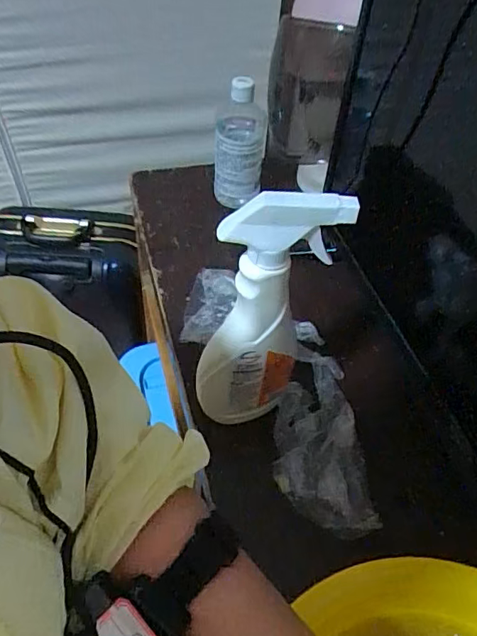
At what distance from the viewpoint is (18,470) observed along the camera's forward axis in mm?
207

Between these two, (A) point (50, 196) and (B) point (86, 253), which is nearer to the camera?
(B) point (86, 253)

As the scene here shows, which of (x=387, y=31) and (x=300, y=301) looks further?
(x=300, y=301)

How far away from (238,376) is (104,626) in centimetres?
25.1

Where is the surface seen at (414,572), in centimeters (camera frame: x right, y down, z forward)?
(12.2, 17.7, 34.8)

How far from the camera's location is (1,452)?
0.661ft

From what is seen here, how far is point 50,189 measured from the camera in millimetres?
1241

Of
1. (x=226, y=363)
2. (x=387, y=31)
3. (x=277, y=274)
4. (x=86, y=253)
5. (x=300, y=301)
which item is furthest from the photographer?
(x=86, y=253)

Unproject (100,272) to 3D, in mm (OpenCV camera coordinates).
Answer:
(-304, -99, 1105)

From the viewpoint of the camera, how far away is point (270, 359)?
454mm

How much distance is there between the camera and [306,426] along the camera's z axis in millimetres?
510

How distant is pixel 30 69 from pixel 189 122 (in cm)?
36.0

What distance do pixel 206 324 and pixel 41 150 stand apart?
832 millimetres

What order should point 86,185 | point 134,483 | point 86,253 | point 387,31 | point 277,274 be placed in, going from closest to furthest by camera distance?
point 134,483 < point 277,274 < point 387,31 < point 86,253 < point 86,185

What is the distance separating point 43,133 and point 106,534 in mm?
1134

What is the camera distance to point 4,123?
1088 millimetres

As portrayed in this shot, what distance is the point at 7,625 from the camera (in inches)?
7.00

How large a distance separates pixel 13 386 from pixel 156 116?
1.06 metres

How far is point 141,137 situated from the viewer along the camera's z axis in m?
1.20

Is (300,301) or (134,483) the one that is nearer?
(134,483)

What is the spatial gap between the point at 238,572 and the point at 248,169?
1.905ft

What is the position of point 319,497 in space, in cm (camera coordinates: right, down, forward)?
(7.5, 16.5, 46.1)

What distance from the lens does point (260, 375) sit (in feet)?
1.50
